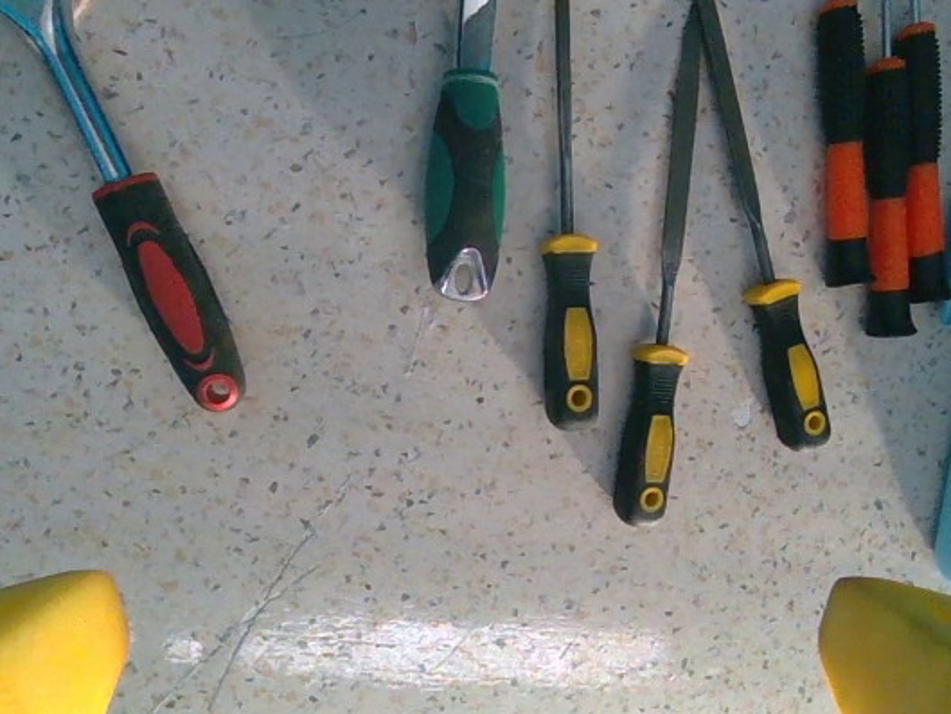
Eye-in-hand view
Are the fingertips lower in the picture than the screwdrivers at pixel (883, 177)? Yes
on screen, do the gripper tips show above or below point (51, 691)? Above
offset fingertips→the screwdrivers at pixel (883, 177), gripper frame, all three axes Right 14 cm, up 2 cm, forward 18 cm
